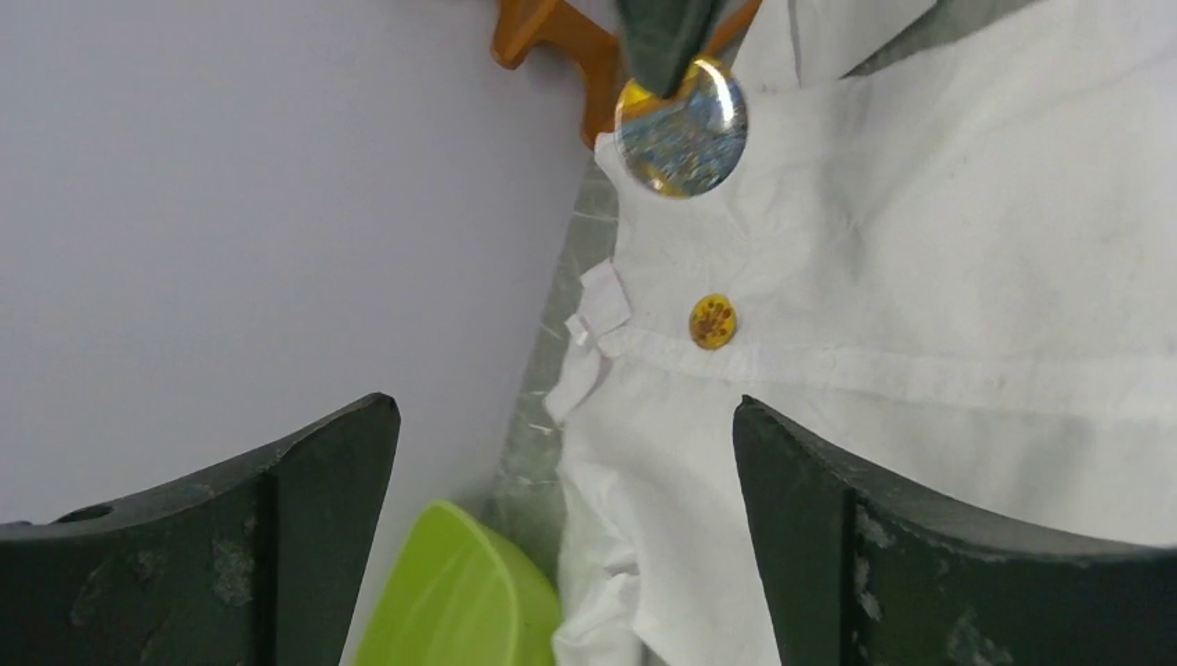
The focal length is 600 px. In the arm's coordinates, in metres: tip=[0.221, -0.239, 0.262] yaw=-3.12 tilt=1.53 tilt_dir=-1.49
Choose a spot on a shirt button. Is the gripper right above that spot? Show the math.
Shirt button: pixel (712, 312)
Where the gripper would land: (985, 565)
Offset right in the image ≈ -0.131 m
Offset up in the image ≈ 0.220 m
Image right, in the arm's axes = (cos(yaw), sin(yaw)) = (cos(-3.12), sin(-3.12)) = (-1.000, -0.022)
Image up, in the arm's axes = (-sin(yaw), cos(yaw)) = (0.022, -1.000)
Move = offset right × image right + offset up × image up = -0.131 × (-1.000, -0.022) + 0.220 × (0.022, -1.000) = (0.136, -0.217) m
Target = tip + move = (0.221, -0.239) + (0.136, -0.217) = (0.357, -0.456) m
Distance to move = √(0.136² + (-0.217)²) = 0.256 m
Lined up (within 0.02 m)? 0.256 ≥ 0.02, so no
